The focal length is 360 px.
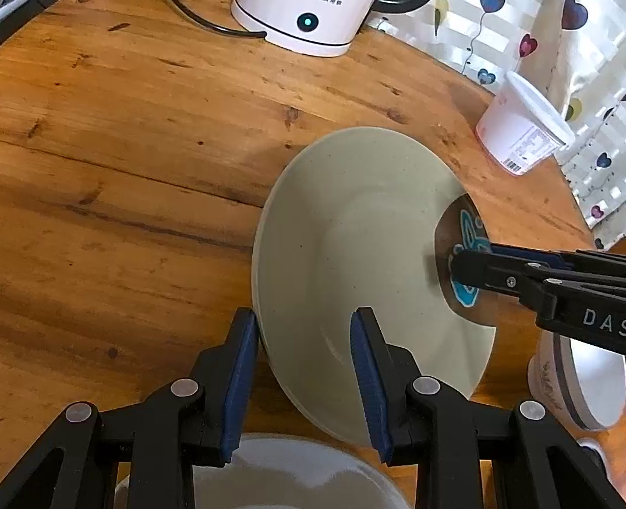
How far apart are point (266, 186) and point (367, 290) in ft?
0.332

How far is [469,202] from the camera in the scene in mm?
194

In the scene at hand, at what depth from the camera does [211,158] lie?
8.40 inches

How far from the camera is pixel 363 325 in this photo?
0.111m

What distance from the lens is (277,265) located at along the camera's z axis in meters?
0.129

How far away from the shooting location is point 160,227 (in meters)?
0.178

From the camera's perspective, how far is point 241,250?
7.60 inches

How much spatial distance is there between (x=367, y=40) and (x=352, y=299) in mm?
402

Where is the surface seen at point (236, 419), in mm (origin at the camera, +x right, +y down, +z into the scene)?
(-18, 40, 79)

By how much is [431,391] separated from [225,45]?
12.60 inches

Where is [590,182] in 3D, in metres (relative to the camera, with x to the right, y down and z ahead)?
(0.798, -0.186, 0.780)

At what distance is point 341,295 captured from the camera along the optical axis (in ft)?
0.494

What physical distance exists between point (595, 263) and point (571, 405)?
0.096 meters

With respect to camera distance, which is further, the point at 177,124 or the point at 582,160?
the point at 582,160

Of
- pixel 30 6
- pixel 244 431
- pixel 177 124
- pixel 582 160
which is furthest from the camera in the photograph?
pixel 582 160

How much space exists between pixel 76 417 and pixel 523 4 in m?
0.709

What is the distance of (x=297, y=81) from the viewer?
11.51 inches

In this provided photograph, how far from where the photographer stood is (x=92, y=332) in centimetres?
14.0

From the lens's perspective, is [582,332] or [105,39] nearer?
[582,332]

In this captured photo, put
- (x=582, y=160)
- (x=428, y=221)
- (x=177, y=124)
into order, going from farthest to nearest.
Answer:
(x=582, y=160) → (x=177, y=124) → (x=428, y=221)

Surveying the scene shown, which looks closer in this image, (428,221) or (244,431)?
(244,431)

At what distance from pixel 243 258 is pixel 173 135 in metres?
0.096

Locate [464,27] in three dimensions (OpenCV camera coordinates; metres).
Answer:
(0.262, -0.377, 0.476)
